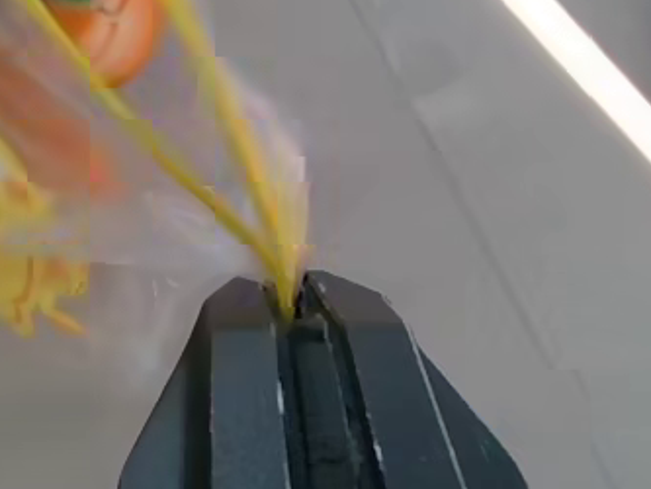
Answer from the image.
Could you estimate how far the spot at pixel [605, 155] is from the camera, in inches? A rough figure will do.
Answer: I'd say 14 inches.
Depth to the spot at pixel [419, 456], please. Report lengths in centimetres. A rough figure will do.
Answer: It's roughly 7 centimetres from the lens.
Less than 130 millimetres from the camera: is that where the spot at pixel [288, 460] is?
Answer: Yes
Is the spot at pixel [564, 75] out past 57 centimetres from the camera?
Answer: No
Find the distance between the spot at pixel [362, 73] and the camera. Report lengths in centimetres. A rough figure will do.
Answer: The spot at pixel [362, 73] sits about 30 centimetres away.
